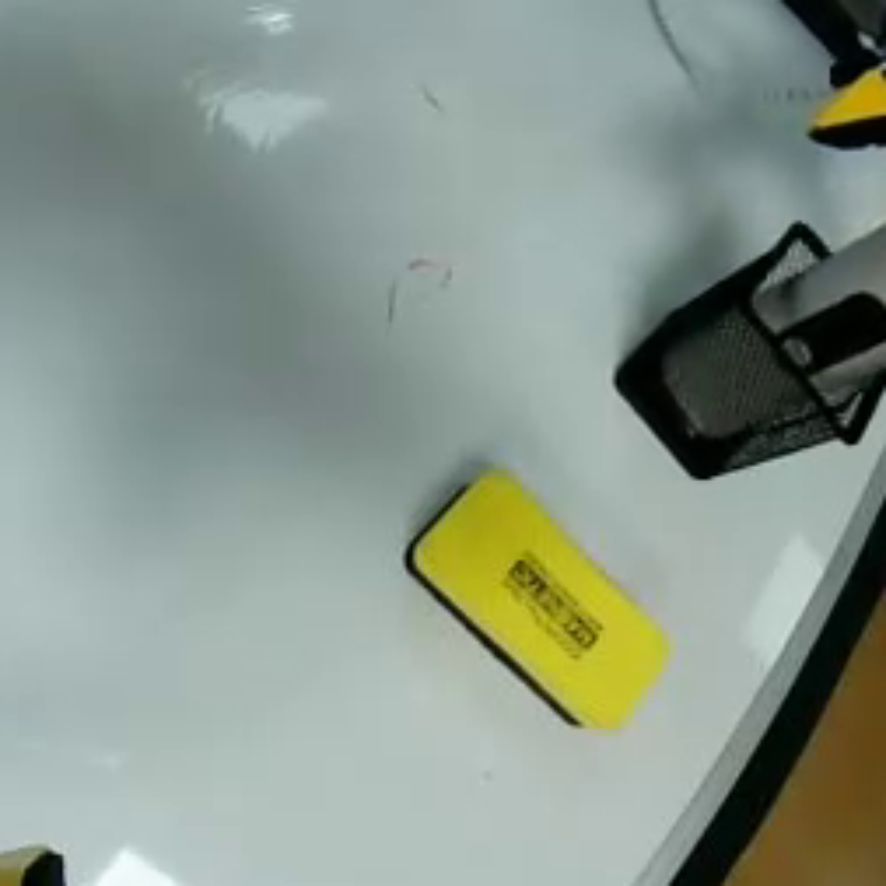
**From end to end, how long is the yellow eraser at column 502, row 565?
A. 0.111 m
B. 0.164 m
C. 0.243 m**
A

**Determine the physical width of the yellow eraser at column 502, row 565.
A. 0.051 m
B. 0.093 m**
A

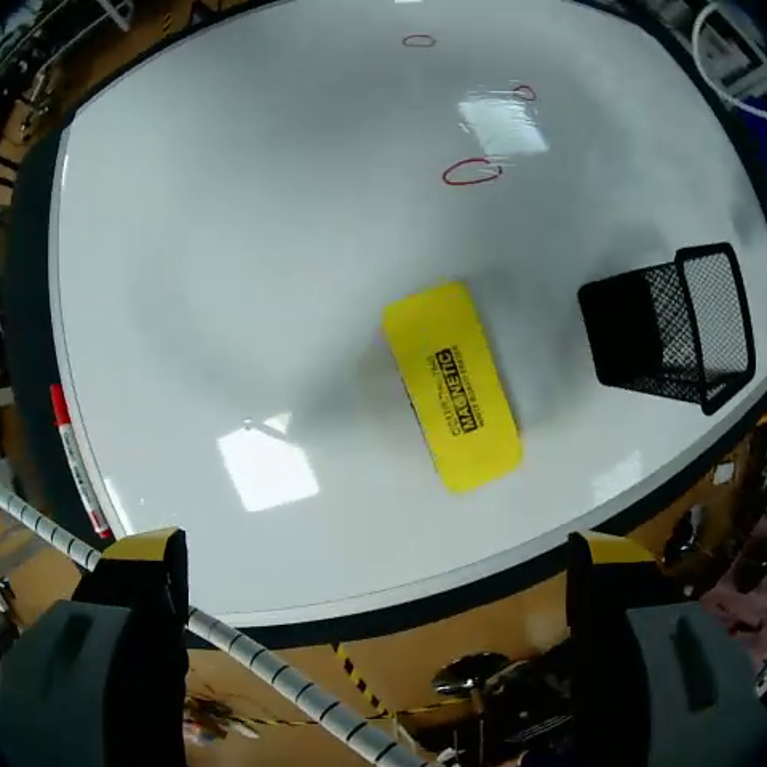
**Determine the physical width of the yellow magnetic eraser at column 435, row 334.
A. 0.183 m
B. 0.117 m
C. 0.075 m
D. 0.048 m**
D

